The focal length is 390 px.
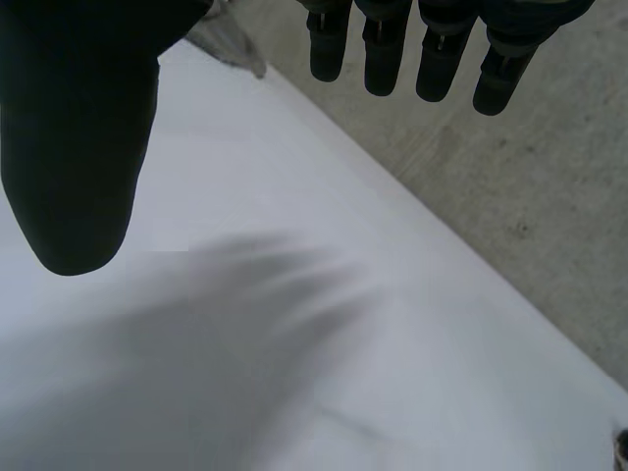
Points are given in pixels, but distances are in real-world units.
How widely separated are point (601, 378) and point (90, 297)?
2.020 feet

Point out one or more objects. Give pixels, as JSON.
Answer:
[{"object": "cloth", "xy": [223, 38]}]

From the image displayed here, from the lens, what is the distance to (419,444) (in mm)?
197

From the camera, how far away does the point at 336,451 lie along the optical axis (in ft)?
0.54

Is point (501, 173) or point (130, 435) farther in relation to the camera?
point (501, 173)

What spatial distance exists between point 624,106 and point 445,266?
1.101 ft

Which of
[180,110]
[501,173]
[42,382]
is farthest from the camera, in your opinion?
[501,173]

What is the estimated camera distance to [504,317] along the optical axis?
1.464ft

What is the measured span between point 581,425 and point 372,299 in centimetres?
23.4

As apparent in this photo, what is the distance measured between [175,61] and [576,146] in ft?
1.80

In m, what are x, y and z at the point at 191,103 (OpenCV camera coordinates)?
(-0.115, -0.125, 0.374)

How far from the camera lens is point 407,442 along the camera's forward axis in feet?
0.64

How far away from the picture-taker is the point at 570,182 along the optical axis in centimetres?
54.9

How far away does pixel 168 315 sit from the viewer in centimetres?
17.1

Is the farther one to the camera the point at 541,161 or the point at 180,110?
the point at 541,161

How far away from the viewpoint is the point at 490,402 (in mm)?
272

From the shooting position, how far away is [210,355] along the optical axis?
16.7cm

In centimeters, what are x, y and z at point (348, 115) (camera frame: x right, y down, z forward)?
(7.3, -22.3, 73.6)
